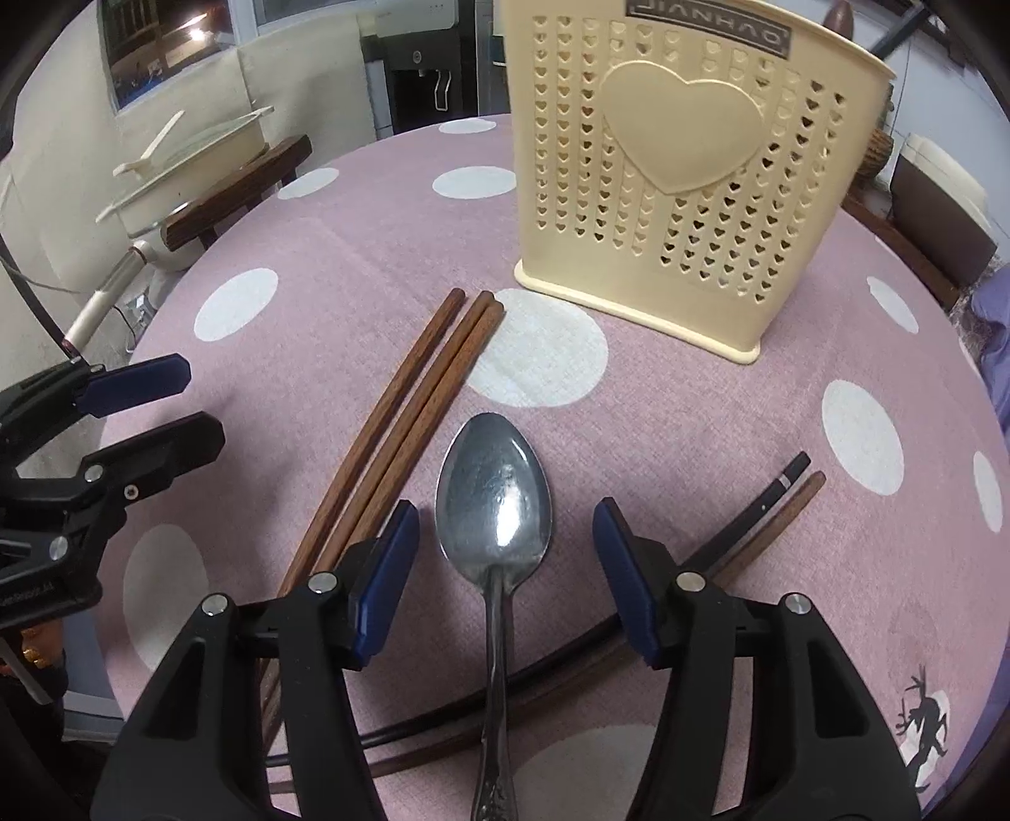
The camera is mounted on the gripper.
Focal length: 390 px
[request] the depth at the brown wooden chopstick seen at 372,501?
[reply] That's 12.6 cm.
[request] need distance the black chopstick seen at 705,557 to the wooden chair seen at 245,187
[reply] About 55.0 cm, straight-line.
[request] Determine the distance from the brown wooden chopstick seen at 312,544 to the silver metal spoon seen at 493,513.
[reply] About 6.6 cm.
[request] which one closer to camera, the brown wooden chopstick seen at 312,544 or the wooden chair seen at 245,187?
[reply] The brown wooden chopstick, by the look of it.
